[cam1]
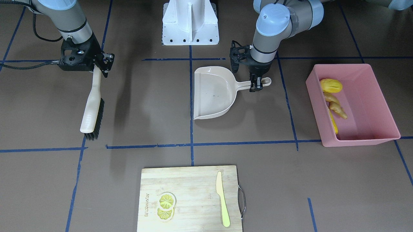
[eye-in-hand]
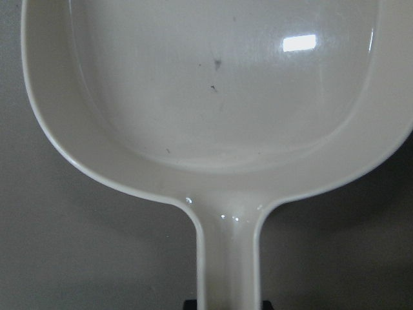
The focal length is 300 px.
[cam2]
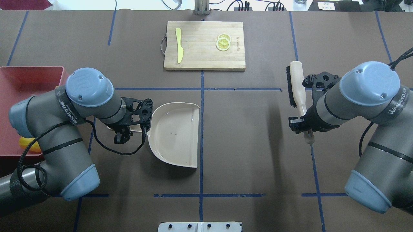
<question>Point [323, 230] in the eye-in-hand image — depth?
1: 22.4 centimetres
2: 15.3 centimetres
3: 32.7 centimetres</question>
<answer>1: 22.4 centimetres</answer>
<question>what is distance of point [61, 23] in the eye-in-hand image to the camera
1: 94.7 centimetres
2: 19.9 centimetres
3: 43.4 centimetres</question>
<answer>2: 19.9 centimetres</answer>
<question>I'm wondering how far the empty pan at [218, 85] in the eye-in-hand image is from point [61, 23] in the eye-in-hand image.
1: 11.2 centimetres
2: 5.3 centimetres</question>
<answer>1: 11.2 centimetres</answer>
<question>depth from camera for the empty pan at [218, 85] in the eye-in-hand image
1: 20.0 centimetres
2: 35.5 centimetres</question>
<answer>1: 20.0 centimetres</answer>
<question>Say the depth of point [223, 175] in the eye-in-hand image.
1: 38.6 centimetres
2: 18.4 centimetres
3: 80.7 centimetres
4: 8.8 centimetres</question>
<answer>2: 18.4 centimetres</answer>
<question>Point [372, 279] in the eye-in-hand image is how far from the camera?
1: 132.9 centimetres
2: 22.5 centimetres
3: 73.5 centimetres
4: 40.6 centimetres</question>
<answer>2: 22.5 centimetres</answer>
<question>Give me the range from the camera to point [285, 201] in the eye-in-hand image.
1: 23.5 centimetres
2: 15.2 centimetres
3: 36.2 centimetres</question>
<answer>2: 15.2 centimetres</answer>
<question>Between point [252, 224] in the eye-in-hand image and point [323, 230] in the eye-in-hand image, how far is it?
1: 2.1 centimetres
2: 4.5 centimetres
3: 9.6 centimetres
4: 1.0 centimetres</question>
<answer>3: 9.6 centimetres</answer>
